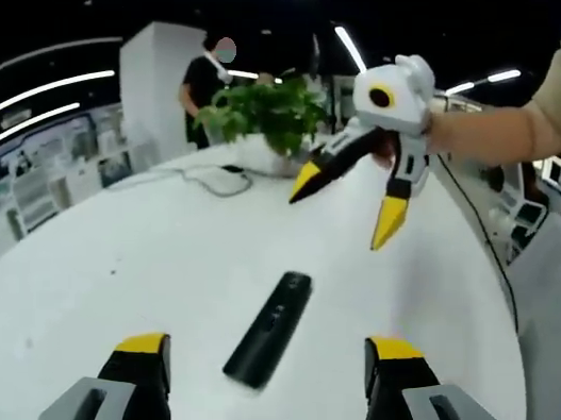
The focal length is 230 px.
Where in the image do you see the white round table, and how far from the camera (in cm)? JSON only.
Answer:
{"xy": [110, 270], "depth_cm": 28.1}

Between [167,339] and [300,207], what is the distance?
15.64 inches

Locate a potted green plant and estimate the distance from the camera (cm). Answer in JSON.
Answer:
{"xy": [264, 116], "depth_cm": 55.2}

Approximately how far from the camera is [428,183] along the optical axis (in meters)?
0.627

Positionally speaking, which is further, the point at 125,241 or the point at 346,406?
the point at 125,241

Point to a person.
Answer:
(198,84)

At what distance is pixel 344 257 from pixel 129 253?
35.8cm

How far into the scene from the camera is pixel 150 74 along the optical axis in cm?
220.4

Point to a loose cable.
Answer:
[211,179]

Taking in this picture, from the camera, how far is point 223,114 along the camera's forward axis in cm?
54.8

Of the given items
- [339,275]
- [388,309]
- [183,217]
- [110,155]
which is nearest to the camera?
[388,309]

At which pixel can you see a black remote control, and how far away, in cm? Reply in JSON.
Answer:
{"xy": [269, 329], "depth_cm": 19.7}

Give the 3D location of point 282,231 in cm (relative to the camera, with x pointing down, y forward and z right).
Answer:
(3.6, 38.5, 0.4)

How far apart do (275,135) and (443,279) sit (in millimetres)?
515

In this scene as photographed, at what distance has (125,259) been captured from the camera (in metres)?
0.309

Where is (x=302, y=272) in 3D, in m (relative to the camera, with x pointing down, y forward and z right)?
(0.082, 0.289, 0.030)

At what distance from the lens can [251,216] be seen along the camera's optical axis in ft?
1.441

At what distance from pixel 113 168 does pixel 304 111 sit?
305.0 cm

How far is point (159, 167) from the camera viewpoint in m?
0.914

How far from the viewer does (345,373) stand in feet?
0.518

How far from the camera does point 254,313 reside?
0.751 ft

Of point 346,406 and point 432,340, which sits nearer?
point 346,406
